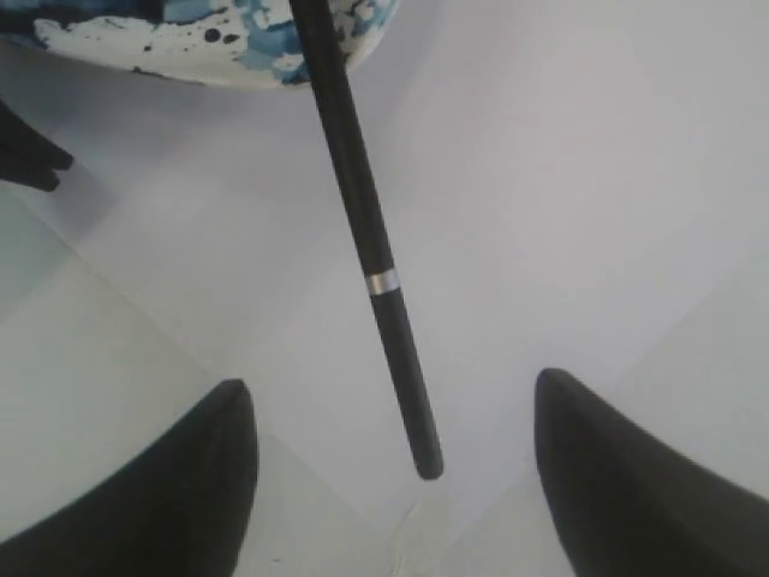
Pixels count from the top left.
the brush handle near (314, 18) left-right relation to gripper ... left
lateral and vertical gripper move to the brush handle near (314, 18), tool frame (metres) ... left: 0.020, up: 0.079
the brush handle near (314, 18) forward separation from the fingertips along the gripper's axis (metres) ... 0.080
